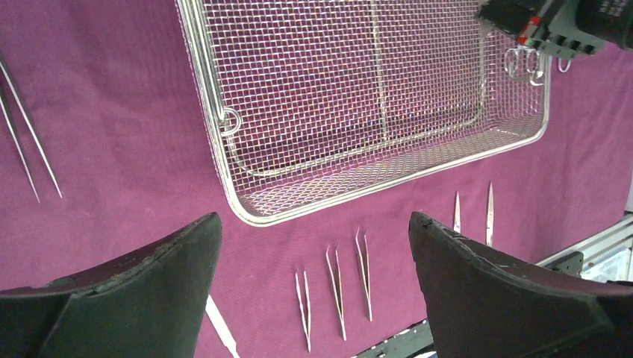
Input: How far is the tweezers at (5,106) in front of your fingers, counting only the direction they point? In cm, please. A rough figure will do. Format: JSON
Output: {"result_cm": 8}
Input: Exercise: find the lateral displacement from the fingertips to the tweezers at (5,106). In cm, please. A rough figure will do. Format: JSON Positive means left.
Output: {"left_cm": 19}
